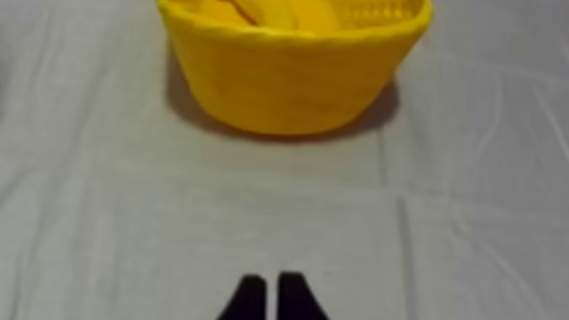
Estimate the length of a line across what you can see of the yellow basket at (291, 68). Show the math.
Real size ≈ 15.2 cm
Opposite edges: (169, 39), (417, 39)
Apparent size = 417 − 169 = 248 px
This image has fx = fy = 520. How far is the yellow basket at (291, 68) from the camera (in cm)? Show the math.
Distance from the camera = focal length × real size ÷ apparent size = 520 × 15.2 ÷ 248 = 31.9 cm
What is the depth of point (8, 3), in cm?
41.5
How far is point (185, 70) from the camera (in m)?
0.327
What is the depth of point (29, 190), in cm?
31.0
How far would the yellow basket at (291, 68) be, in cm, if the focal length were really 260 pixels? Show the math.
Distance from the camera = focal length × real size ÷ apparent size = 260 × 15.2 ÷ 248 = 15.9 cm
